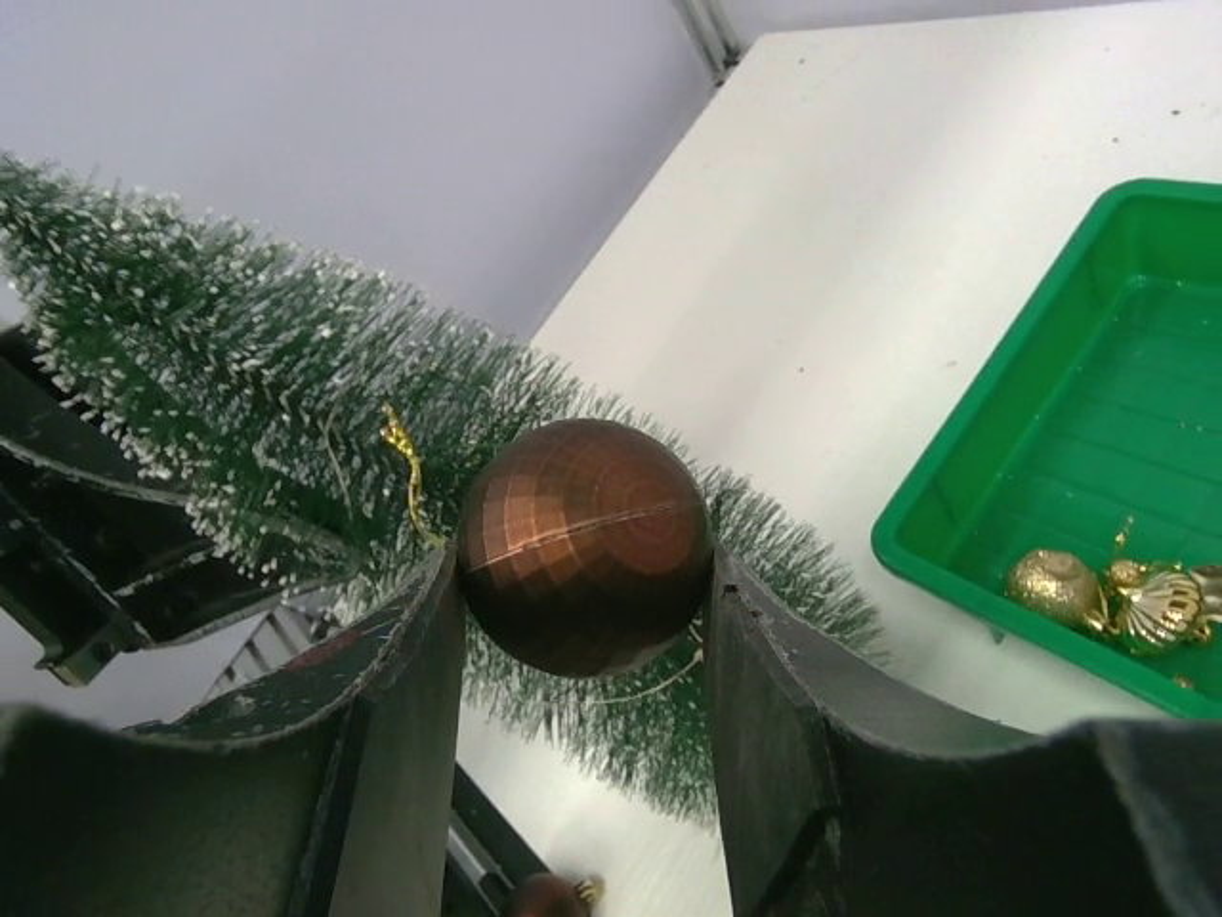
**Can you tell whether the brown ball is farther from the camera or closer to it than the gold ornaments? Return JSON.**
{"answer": "closer"}

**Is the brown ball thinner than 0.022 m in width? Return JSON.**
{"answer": false}

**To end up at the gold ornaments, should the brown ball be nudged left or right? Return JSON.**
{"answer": "right"}

